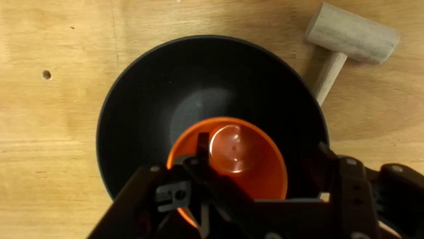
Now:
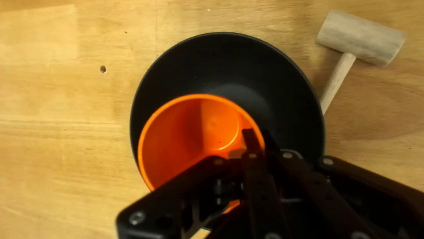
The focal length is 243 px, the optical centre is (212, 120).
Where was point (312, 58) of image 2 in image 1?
[299, 57]
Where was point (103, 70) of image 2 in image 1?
[47, 76]
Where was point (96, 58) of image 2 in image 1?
[35, 61]
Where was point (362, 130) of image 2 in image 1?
[351, 130]
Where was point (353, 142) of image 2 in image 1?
[342, 142]
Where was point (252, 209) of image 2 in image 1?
on the gripper
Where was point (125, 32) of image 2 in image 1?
[71, 27]
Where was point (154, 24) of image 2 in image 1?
[110, 18]
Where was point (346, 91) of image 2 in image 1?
[335, 91]
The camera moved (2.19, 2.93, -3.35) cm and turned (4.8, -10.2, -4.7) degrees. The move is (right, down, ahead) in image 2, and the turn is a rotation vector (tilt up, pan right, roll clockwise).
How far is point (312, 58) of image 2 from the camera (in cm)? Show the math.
Same point in image 1: (299, 57)
Lens distortion: small
Corrected for the turn = (299, 57) rotated by (-4.8, 10.2, 4.7) degrees = (354, 83)
Disparity in x = 354 − 312 = 42 px
Pixels from centre = 354 − 212 = 142 px
Depth = (focal length × move right − pixels from centre × move ahead) / disparity = (243 × 2.19 − 142 × (-3.35)) / 42 = (532.17 − (-475.7)) / 42 = 1007.87 / 42 = 24.0 cm
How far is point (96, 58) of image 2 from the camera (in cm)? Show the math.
Same point in image 1: (35, 61)
Lens distortion: small
Corrected for the turn = (35, 61) rotated by (-4.8, 10.2, 4.7) degrees = (100, 76)
Disparity in y = 76 − 58 = 18 px
Pixels from centre = 76 − 120 = -44 px
Depth = (focal length × move down − pixels from centre × move ahead) / disparity = (243 × 2.93 − (-44) × (-3.35)) / 18 = (711.99 − 147.4) / 18 = 564.59 / 18 = 31.4 cm
